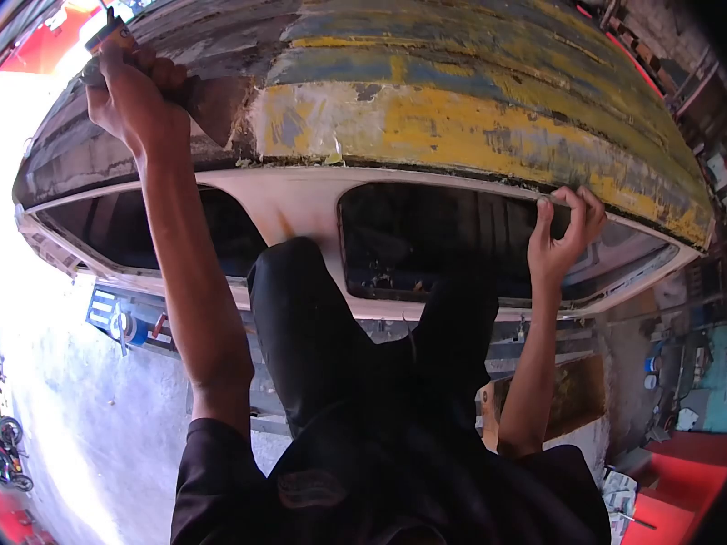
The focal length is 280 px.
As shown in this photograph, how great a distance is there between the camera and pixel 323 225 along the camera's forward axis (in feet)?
1.310

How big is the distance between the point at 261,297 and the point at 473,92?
40.0 cm

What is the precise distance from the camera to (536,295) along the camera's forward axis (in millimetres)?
323

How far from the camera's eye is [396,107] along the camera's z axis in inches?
9.71

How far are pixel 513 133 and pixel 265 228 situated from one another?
0.378m

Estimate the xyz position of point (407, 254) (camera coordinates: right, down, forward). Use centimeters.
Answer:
(13.7, -5.7, 87.1)

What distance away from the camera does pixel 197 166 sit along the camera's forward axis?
0.937ft

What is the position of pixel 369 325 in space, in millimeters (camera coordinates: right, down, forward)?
(21, 166, 870)

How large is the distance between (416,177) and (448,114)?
78 mm

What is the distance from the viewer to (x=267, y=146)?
273 mm

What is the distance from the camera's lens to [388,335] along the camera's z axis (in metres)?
0.850

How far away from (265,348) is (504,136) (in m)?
0.439

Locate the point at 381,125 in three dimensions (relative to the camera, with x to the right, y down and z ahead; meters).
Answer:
(0.020, -0.150, 0.258)

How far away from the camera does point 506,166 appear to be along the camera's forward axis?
0.881 ft

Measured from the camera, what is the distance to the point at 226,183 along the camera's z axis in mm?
327

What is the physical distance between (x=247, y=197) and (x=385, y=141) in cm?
20.3

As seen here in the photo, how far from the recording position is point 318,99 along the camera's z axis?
245mm

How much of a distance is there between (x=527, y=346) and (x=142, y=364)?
274.2cm
